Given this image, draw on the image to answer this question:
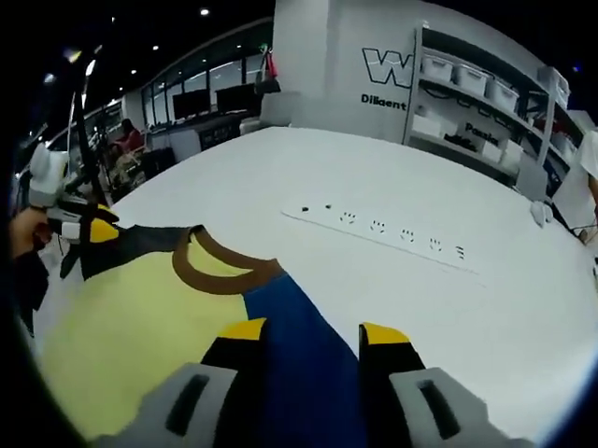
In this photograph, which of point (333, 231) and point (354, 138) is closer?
point (333, 231)

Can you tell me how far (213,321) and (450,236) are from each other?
31.6cm

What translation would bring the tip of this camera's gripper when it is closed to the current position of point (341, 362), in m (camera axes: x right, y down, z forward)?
(0.012, 0.039, -0.006)

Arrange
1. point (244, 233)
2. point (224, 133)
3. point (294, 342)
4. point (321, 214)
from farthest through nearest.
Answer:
1. point (224, 133)
2. point (321, 214)
3. point (244, 233)
4. point (294, 342)

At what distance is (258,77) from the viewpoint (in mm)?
1724

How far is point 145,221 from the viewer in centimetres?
25.6

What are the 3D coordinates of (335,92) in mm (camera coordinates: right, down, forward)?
(307, -1683, 1896)

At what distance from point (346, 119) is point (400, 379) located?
946 mm

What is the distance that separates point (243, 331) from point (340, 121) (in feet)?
3.046

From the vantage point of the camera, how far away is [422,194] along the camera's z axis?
334mm

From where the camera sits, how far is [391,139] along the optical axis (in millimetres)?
2016

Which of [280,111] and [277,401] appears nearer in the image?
[277,401]

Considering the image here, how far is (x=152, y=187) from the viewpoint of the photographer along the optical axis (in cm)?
36.7

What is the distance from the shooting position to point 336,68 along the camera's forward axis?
1695 millimetres

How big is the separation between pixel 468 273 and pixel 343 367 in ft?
0.633

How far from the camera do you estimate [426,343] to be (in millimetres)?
130

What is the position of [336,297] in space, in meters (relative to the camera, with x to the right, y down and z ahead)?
(0.024, 0.058, 0.172)

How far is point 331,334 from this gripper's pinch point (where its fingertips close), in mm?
25

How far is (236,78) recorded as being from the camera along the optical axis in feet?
8.291

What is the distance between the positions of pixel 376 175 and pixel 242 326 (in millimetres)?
381

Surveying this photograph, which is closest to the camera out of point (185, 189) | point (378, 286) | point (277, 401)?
point (277, 401)

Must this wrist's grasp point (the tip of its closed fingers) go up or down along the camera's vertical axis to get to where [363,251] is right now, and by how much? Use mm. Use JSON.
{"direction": "up", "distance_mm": 35}

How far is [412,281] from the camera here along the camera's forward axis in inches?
7.20

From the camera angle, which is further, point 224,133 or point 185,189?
point 224,133

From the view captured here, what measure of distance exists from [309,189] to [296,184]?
2.9 cm

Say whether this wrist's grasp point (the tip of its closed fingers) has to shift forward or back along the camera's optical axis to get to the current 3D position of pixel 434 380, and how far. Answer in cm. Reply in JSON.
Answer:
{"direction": "back", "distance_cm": 8.1}

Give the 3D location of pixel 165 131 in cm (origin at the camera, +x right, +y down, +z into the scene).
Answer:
(-168.8, -120.6, 160.9)
